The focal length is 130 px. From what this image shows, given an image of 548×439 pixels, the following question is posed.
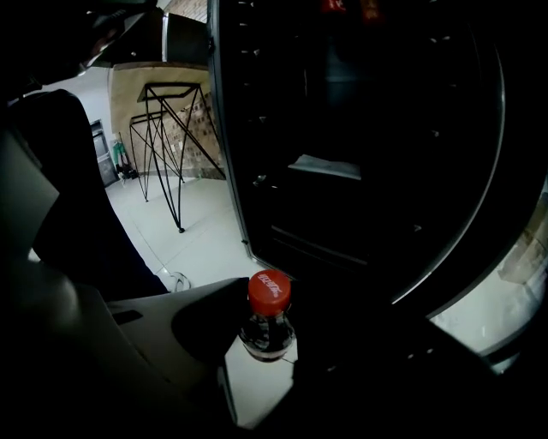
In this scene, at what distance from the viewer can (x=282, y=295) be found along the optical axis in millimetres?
82

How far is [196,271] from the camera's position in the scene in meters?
0.410

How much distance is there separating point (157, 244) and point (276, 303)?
755 millimetres

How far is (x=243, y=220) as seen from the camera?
311mm

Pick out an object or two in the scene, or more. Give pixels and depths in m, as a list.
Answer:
- dark soda bottle (267, 322): 0.082 m

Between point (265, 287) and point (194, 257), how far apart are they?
501mm

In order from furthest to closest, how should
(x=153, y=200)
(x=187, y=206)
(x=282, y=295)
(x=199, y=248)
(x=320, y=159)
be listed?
1. (x=153, y=200)
2. (x=187, y=206)
3. (x=199, y=248)
4. (x=320, y=159)
5. (x=282, y=295)

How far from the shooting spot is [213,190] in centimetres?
97.9

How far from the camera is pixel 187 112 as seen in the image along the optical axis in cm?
89.3

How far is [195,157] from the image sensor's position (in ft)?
3.951

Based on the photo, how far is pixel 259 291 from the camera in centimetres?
8.3

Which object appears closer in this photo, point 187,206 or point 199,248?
point 199,248

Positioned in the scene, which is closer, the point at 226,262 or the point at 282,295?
the point at 282,295

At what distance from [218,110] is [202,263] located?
47.8cm

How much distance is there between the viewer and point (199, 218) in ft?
2.236

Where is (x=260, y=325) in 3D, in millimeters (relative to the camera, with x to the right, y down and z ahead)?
(-10, 83, 82)

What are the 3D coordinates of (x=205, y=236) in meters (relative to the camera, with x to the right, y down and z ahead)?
(-0.317, 0.089, 0.558)

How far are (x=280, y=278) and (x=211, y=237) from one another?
0.544 metres
